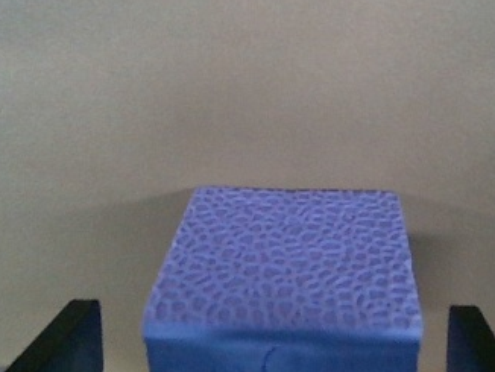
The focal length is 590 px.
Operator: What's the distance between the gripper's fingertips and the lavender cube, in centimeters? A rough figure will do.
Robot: 5
